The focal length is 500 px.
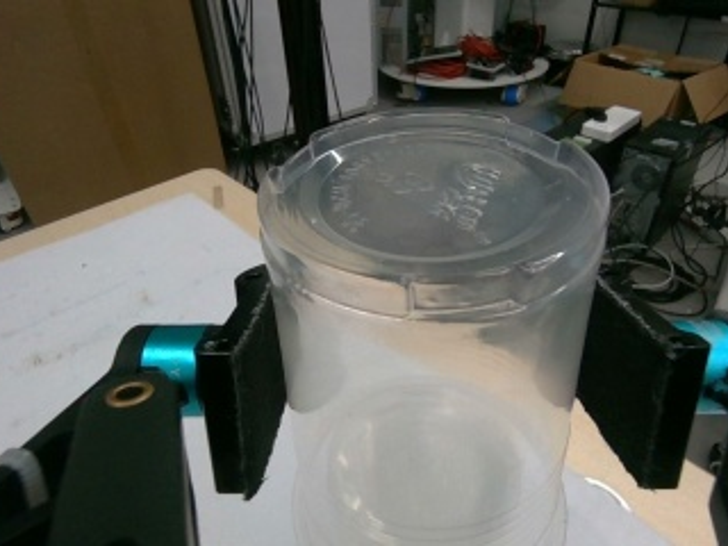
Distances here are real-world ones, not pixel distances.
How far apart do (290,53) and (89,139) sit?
859 mm

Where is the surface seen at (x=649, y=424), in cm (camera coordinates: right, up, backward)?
(4.3, -2.3, -7.3)

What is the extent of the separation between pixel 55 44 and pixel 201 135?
1.770ft

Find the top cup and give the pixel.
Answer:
[435, 342]

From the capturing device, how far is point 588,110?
4.792 feet

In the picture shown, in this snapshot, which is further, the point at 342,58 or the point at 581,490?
the point at 342,58

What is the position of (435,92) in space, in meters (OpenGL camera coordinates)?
(0.406, 1.023, -2.781)

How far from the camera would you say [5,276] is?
1.656 feet

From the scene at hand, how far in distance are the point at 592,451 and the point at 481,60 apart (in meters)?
2.667

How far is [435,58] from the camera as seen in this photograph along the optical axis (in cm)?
268.4

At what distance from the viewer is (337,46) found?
214.1 cm

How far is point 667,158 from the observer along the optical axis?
133.8cm

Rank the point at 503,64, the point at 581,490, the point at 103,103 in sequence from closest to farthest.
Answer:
the point at 581,490 < the point at 103,103 < the point at 503,64

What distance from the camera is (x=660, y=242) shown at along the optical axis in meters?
1.569

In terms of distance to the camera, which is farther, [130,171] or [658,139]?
[130,171]

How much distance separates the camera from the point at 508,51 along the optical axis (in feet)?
8.772

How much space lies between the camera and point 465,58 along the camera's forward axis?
8.734 ft

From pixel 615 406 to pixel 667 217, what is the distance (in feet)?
5.667
